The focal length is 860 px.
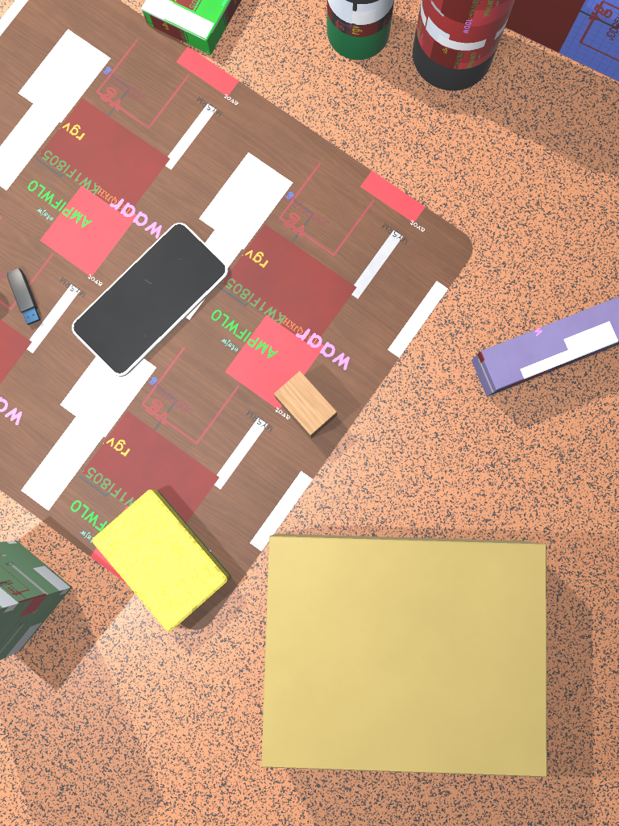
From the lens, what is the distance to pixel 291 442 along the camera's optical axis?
0.778 metres

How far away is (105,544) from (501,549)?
1.086 ft

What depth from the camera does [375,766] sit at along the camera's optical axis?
2.196 feet

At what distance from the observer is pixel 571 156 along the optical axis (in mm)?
804

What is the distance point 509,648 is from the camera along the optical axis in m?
0.677

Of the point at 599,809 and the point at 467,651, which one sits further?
the point at 599,809

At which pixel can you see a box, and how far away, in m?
(405, 655), 0.678 m

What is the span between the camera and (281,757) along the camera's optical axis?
67.1 cm

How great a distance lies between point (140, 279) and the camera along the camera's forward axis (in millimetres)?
789

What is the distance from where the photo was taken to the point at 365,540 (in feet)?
2.260

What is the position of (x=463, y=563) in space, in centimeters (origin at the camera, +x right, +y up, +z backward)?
(12.2, -11.9, -68.5)

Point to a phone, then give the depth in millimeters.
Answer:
[150,299], 787 millimeters

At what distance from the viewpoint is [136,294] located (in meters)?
0.788

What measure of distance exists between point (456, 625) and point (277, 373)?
10.65 inches

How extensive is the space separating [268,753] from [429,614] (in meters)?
0.165

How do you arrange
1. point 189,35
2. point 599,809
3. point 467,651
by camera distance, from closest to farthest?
point 467,651, point 599,809, point 189,35

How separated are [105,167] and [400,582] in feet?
1.532

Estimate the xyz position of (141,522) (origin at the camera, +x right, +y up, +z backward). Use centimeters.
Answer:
(-14.4, -9.4, -74.0)

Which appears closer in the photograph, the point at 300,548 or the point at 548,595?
the point at 300,548
